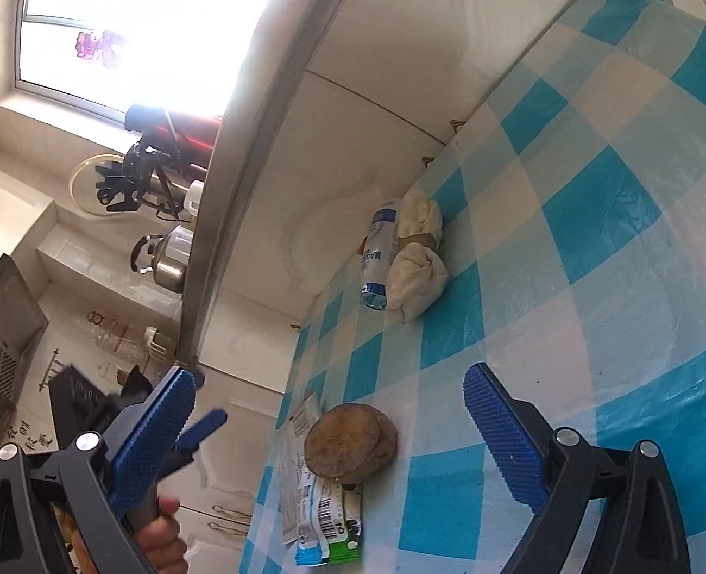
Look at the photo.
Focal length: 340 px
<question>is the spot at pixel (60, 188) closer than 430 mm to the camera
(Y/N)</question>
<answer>N</answer>
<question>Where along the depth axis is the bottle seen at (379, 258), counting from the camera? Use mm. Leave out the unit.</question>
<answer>267</answer>
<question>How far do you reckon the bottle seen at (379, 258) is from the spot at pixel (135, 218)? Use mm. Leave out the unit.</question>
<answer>1291</answer>
